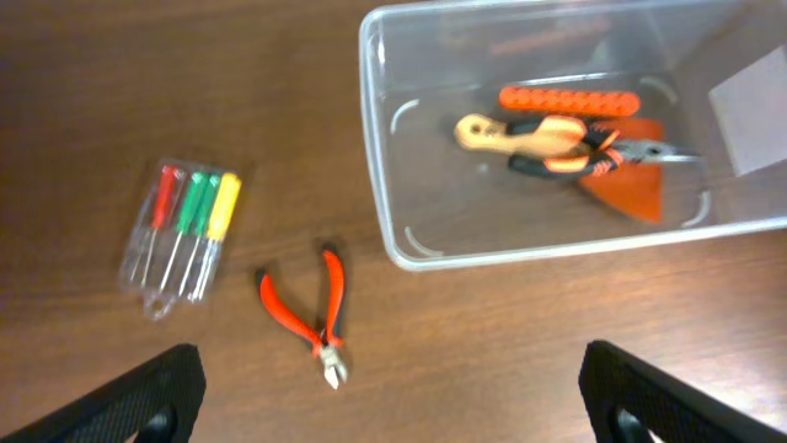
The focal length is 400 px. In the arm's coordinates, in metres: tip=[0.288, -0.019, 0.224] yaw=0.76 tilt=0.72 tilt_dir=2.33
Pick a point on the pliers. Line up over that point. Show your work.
Pliers: pixel (324, 340)
Going straight down, the gripper lands at: (390, 339)
Gap right in the image: about -0.052 m
Gap up in the image: about -0.001 m
Image right, in the arm's axes = (cos(yaw), sin(yaw)) = (cos(0.76), sin(0.76)) = (0.725, 0.689)
Image up, in the arm's axes = (-sin(yaw), cos(yaw)) = (-0.689, 0.725)
Move = gap right * image right + gap up * image up = -0.052 * (0.725, 0.689) + (-0.001) * (-0.689, 0.725) = (-0.037, -0.037) m
Goal = tip + move = (0.288, -0.019) + (-0.037, -0.037) = (0.251, -0.056) m
Distance to move = sqrt((-0.037)^2 + (-0.037)^2) = 0.052 m
Lined up before the move (within 0.02 m)? 0.052 >= 0.02, so no
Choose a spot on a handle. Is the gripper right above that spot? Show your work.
Handle: pixel (230, 182)
Going straight down, the gripper lands at: (390, 339)
Gap right in the image: about -0.135 m
Gap up in the image: about 0.124 m
Image right, in the arm's axes = (cos(yaw), sin(yaw)) = (cos(0.76), sin(0.76)) = (0.725, 0.689)
Image up, in the arm's axes = (-sin(yaw), cos(yaw)) = (-0.689, 0.725)
Move = gap right * image right + gap up * image up = -0.135 * (0.725, 0.689) + 0.124 * (-0.689, 0.725) = (-0.183, -0.003) m
Goal = tip + move = (0.288, -0.019) + (-0.183, -0.003) = (0.105, -0.022) m
Distance to move = sqrt((-0.183)^2 + (-0.003)^2) = 0.183 m
Lined up (within 0.02 m)? 0.183 >= 0.02, so no
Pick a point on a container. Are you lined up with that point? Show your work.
Container: pixel (690, 53)
Going straight down, the gripper lands at: (390, 339)
Gap right in the image: about 0.273 m
Gap up in the image: about 0.255 m
Image right, in the arm's axes = (cos(yaw), sin(yaw)) = (cos(0.76), sin(0.76)) = (0.725, 0.689)
Image up, in the arm's axes = (-sin(yaw), cos(yaw)) = (-0.689, 0.725)
Move = gap right * image right + gap up * image up = 0.273 * (0.725, 0.689) + 0.255 * (-0.689, 0.725) = (0.022, 0.373) m
Goal = tip + move = (0.288, -0.019) + (0.022, 0.373) = (0.310, 0.354) m
Distance to move = sqrt(0.022^2 + 0.373^2) = 0.374 m
Lined up (within 0.02 m)? 0.374 >= 0.02, so no
